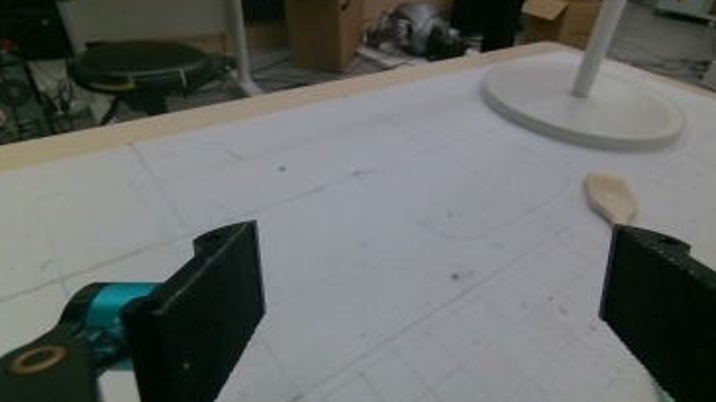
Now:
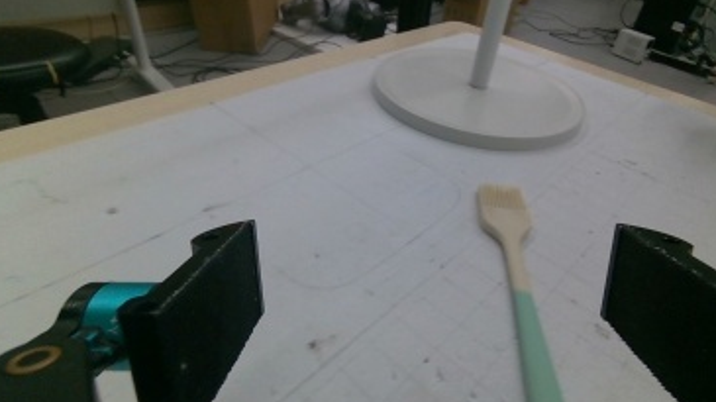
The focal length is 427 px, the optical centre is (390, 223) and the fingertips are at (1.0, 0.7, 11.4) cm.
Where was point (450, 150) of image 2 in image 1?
[556, 145]
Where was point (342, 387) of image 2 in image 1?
[482, 308]
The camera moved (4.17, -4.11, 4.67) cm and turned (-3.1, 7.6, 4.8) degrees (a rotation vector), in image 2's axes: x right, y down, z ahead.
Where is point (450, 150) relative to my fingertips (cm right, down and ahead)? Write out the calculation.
Same point in image 1: (556, 145)
Lens distortion: small
Corrected for the turn = (556, 145) rotated by (3.1, -7.6, -4.8) degrees = (488, 114)
Disparity in x = 488 − 450 = 38 px
Pixels from centre = 488 − 390 = 98 px
Depth = (focal length × move right − pixels from centre × move ahead) / disparity = (427 × 4.17 − 98 × 4.67) / 38 = (1780.59 − 457.66) / 38 = 1322.93 / 38 = 34.8 cm
Right of the camera = (x − centre x) × depth / focal length = (450 − 390) × 34.8 / 427 = 4.9 cm
Down from the camera = (y − centre y) × depth / focal length = (150 − 223) × 34.8 / 427 = -5.9 cm
Offset = (right, down, depth) − fingertips = (4.9, -5.9, 34.8) − (1.0, 0.7, 11.4) = (3.9, -6.6, 23.4) cm
Between the fingers? no
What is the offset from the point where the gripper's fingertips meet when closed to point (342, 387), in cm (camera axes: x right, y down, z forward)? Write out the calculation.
Same point in image 1: (482, 308)
Lens distortion: small
Corrected for the turn = (482, 308) rotated by (3.1, -7.6, -4.8) degrees = (429, 277)
Disparity in y = 277 − 387 = -110 px
Pixels from centre = 277 − 223 = 54 px
Depth = (focal length × move down − pixels from centre × move ahead) / disparity = (427 × (-4.11) − 54 × 4.67) / (-110) = (-1754.97 − 252.18) / (-110) = -2007.15 / (-110) = 18.2 cm
Right of the camera = (x − centre x) × depth / focal length = (342 − 390) × 18.2 / 427 = -2.0 cm
Down from the camera = (y − centre y) × depth / focal length = (387 − 223) × 18.2 / 427 = 7.0 cm
Offset = (right, down, depth) − fingertips = (-2.0, 7.0, 18.2) − (1.0, 0.7, 11.4) = (-3.0, 6.3, 6.8) cm
Between the fingers? no
